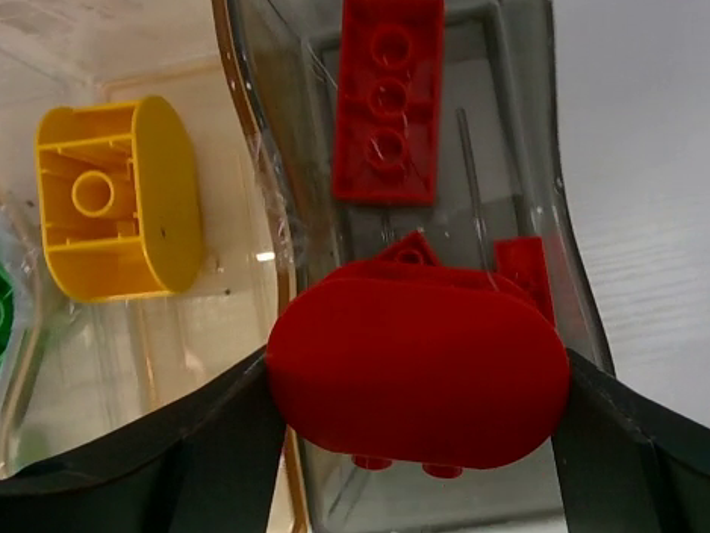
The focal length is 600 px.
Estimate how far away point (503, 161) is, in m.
0.205
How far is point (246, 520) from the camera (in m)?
0.112
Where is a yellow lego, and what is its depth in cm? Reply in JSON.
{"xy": [118, 196], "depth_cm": 17.2}
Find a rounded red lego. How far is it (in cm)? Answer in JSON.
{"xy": [418, 367], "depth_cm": 11.7}
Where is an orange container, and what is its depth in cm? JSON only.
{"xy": [118, 37], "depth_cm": 18.9}
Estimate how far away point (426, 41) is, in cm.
18.1
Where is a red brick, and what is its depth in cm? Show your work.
Location: (388, 97)
Edge pixels: (336, 98), (440, 102)
Size in the image = sqrt((440 - 336)^2 + (102 - 98)^2) = 104 px
Real size ≈ 3.1 cm
Distance = focal length * real size / size in the image = 600 * 3.1 / 104 = 17.9 cm
